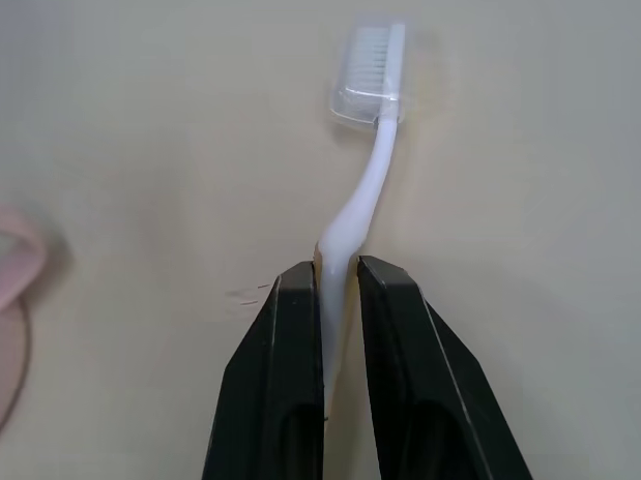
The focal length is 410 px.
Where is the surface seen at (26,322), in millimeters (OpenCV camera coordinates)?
(-106, 30, 144)

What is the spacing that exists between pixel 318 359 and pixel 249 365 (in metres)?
0.011

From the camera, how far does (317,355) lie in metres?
0.063

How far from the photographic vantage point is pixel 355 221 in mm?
100

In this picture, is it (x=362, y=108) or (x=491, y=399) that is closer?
(x=491, y=399)

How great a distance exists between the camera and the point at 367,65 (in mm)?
122

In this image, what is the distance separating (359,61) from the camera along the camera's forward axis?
0.403 ft

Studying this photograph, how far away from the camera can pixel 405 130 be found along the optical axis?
12.5cm

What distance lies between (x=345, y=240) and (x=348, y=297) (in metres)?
0.014

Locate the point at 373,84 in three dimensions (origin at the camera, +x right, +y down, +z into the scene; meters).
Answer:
(0.015, -0.045, 0.118)

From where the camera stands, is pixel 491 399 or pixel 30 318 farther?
pixel 30 318

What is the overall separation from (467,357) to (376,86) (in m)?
0.083

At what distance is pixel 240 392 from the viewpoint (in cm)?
6.1

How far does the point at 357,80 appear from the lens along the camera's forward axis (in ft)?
0.395

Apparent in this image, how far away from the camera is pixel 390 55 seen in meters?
0.121

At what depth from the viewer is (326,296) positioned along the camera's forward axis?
0.302ft

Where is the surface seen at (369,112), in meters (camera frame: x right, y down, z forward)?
(0.014, -0.038, 0.120)

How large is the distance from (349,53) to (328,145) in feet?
0.107

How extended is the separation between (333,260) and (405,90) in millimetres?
68

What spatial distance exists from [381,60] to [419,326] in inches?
3.40
